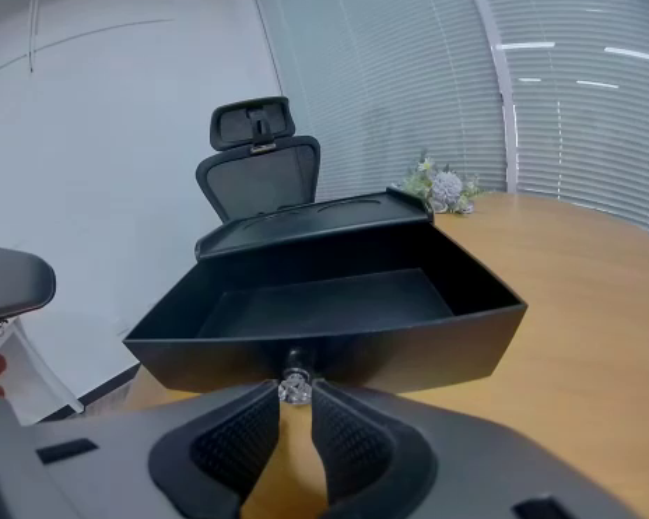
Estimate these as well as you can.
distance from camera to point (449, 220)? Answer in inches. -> 14.8 inches.
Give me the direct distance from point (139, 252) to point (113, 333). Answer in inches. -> 21.5 inches.
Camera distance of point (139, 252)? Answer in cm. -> 92.1 centimeters.
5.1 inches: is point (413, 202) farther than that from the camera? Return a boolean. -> True
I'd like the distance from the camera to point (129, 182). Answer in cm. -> 82.4 centimeters.
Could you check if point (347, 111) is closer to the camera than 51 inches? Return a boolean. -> True
